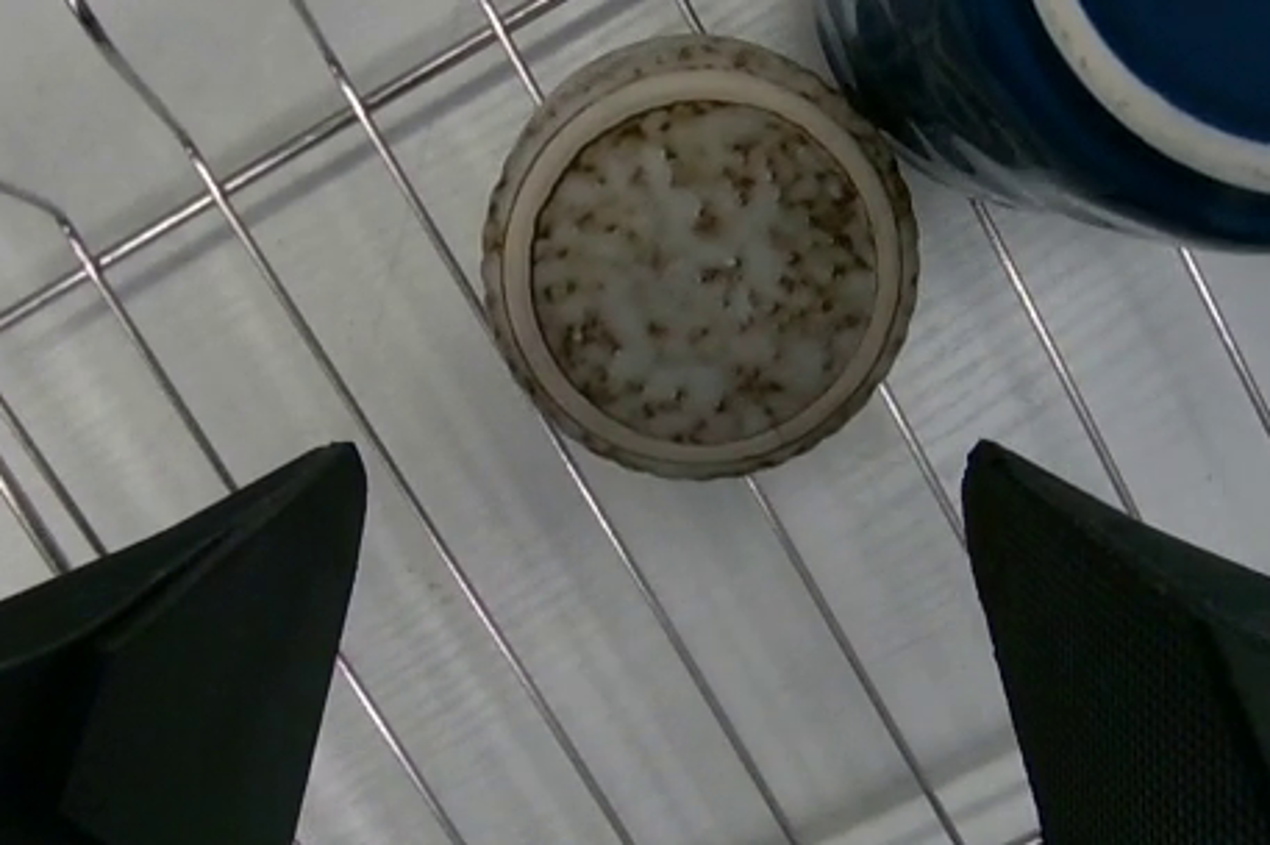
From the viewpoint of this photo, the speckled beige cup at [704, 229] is 16.1 centimetres away.
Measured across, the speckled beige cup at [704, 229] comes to 6.4 centimetres.
